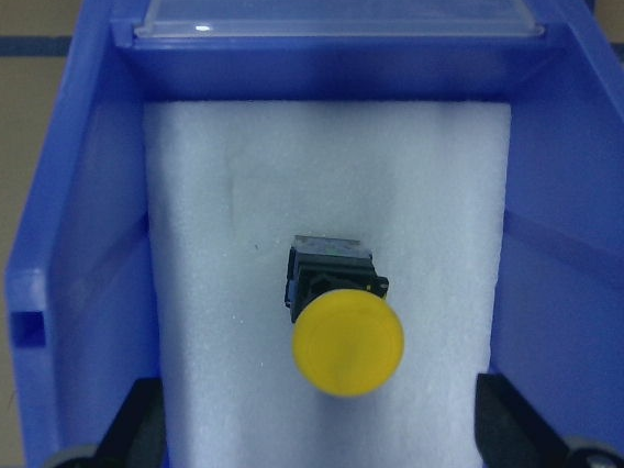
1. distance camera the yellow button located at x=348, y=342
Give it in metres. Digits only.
0.170
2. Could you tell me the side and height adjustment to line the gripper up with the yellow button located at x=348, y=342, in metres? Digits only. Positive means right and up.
(0.012, 0.011)
